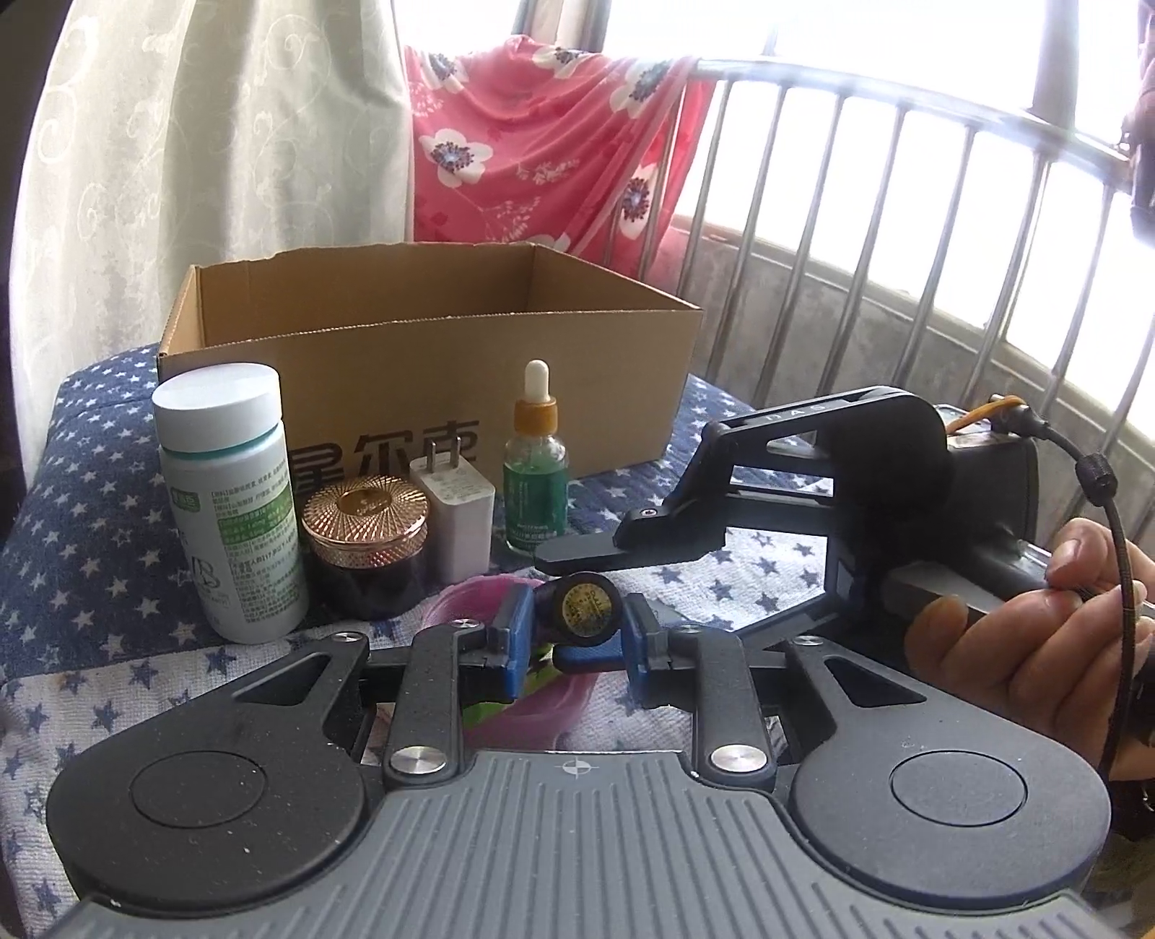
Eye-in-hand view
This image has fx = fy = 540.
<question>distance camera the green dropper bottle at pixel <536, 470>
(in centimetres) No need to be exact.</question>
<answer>25 centimetres.</answer>
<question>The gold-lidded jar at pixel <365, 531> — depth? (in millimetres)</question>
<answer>Roughly 203 millimetres from the viewpoint.</answer>
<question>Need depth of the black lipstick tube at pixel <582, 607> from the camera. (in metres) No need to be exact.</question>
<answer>It's 0.14 metres away.</answer>
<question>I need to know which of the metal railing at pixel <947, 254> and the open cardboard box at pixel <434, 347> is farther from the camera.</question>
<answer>The metal railing is more distant.</answer>
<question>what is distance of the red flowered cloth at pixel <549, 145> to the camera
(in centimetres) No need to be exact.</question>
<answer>I'd estimate 125 centimetres.</answer>
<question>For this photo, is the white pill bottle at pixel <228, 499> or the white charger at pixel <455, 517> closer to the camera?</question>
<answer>The white pill bottle sits closer.</answer>
